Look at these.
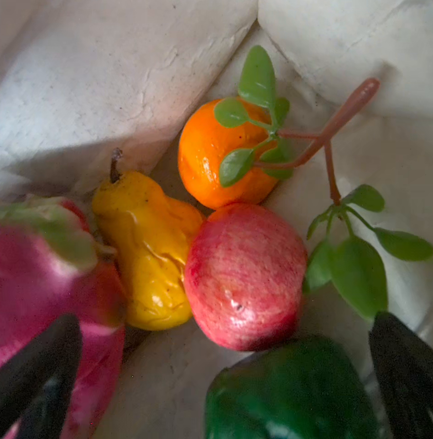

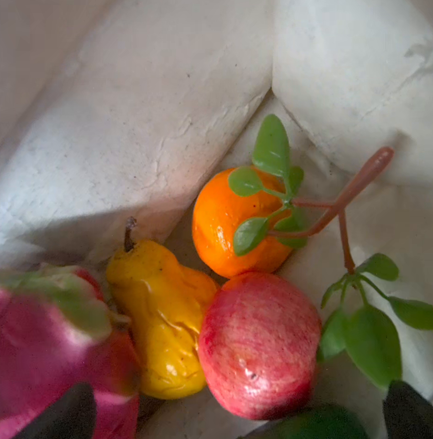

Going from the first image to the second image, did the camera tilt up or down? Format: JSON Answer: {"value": "up"}
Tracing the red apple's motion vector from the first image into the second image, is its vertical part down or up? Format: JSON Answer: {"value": "down"}
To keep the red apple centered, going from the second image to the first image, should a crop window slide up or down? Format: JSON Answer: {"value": "up"}
